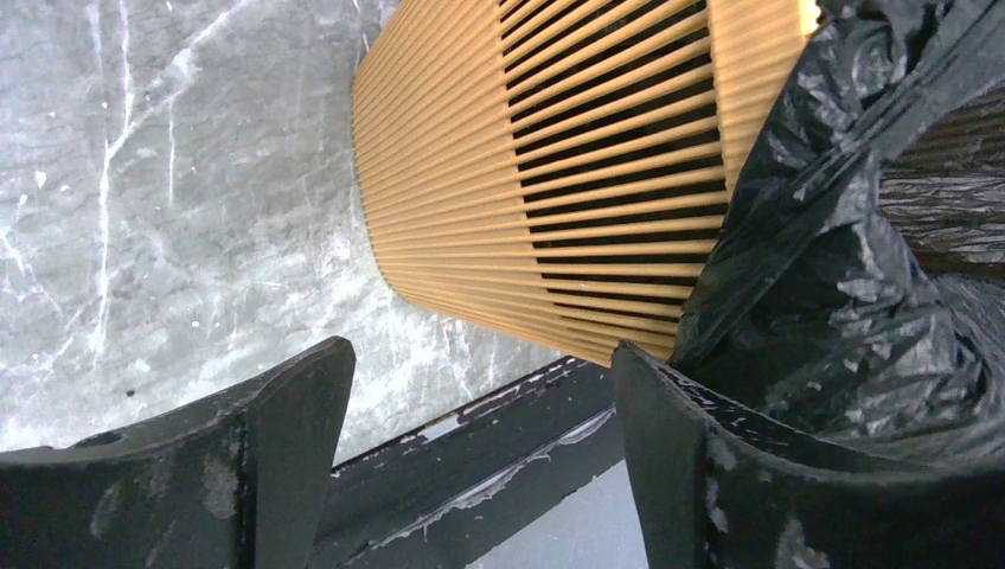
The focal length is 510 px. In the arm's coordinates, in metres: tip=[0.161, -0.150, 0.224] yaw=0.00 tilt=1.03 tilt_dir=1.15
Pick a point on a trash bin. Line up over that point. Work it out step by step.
Trash bin: pixel (559, 115)
Spot straight below the gripper: (304, 318)
Gap right in the picture ≈ 0.030 m
Gap up in the picture ≈ 0.074 m
Picture right, in the arm's axes = (cos(yaw), sin(yaw)) = (cos(0.00), sin(0.00)) = (1.000, 0.000)
Picture up, in the arm's axes = (-sin(yaw), cos(yaw)) = (0.000, 1.000)
Move = gap right × picture right + gap up × picture up = 0.030 × (1.000, 0.000) + 0.074 × (0.000, 1.000) = (0.030, 0.074) m
New position = tip + move = (0.161, -0.150) + (0.030, 0.074) = (0.191, -0.076) m
Distance to move = √(0.030² + 0.074²) = 0.080 m
Already lined up (within 0.02 m)? 0.080 ≥ 0.02, so no
